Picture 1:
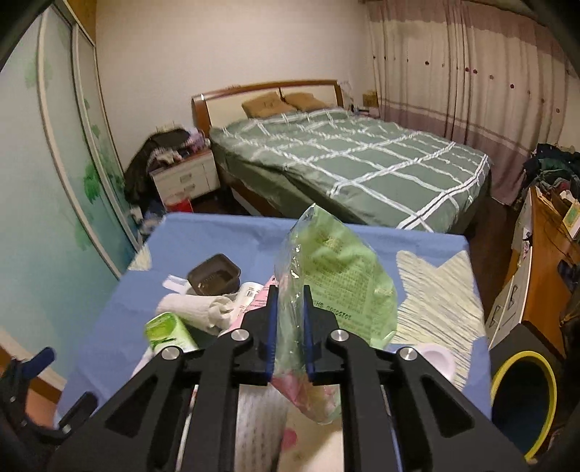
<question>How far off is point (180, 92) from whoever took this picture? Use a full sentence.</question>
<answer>The camera depth at point (180, 92) is 1.63 meters.</answer>
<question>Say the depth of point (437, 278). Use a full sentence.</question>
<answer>Point (437, 278) sits 0.28 meters from the camera.</answer>
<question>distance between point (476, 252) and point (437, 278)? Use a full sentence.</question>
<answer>The straight-line distance between point (476, 252) and point (437, 278) is 1.61 meters.</answer>
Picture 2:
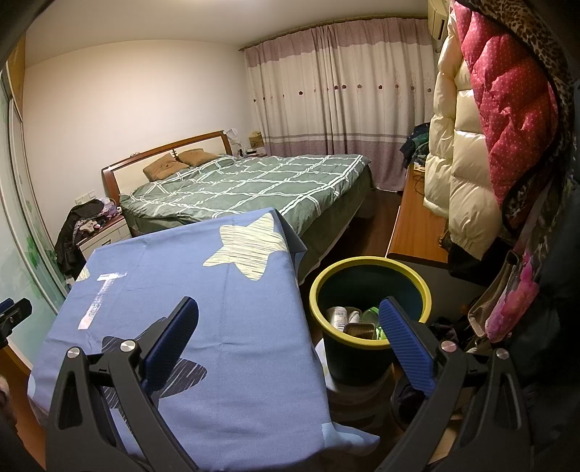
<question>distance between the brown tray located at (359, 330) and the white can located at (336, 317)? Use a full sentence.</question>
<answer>The brown tray located at (359, 330) and the white can located at (336, 317) are 0.06 meters apart.</answer>
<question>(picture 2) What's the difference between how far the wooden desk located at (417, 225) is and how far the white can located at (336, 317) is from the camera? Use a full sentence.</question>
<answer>From the camera, the wooden desk located at (417, 225) is more distant than the white can located at (336, 317) by 0.38 meters.</answer>
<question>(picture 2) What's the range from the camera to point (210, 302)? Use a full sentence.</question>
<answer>Measured from the camera, point (210, 302) is 0.34 meters away.</answer>
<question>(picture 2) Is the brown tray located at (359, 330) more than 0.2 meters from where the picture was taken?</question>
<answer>yes</answer>
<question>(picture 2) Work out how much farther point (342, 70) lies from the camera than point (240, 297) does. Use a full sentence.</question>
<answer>The difference in camera distance, point (342, 70) minus point (240, 297), is 1.94 meters.</answer>
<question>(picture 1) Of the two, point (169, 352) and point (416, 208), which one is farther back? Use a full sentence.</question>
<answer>Of point (169, 352) and point (416, 208), the one with the larger depth is point (416, 208).</answer>
